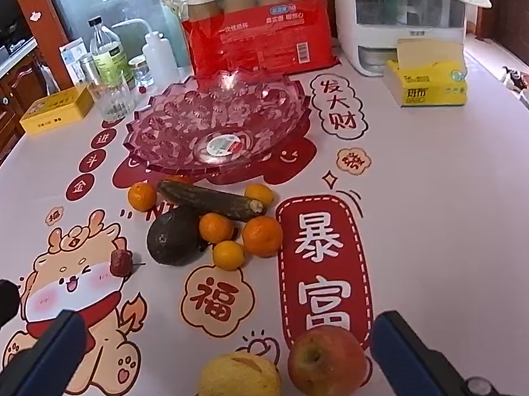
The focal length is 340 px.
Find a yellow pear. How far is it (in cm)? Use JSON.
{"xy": [238, 389], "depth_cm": 22.9}
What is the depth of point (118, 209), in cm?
48.3
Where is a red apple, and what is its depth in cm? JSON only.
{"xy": [328, 363], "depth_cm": 23.8}
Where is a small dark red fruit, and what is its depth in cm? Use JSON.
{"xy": [120, 262], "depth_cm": 38.7}
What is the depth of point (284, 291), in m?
0.35
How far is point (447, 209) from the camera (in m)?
0.37
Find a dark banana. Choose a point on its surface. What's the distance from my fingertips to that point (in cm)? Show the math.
Where the fingertips would meet: at (232, 307), depth ≈ 12.9 cm
Dark banana: at (208, 198), depth ≈ 40.9 cm
Forward = object depth - fingertip depth = 40.9 - 12.9 = 28.0 cm
Right of the fingertips ≈ -2.6 cm
Down from the fingertips ≈ -5.5 cm
Distance = sqrt(forward^2 + right^2 + down^2) = sqrt(28.0^2 + (-2.6)^2 + (-5.5)^2) = 28.7 cm
